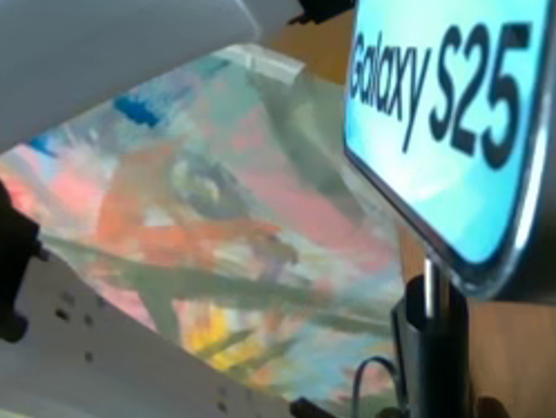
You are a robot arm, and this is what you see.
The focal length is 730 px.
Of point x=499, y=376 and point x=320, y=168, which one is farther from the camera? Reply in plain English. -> Out of point x=320, y=168 and point x=499, y=376, the one further from the camera is point x=320, y=168.
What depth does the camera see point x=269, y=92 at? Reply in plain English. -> Point x=269, y=92 lies at roughly 0.956 m from the camera.
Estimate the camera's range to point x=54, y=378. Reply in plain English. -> In this image, the depth of point x=54, y=378 is roughly 0.351 m.
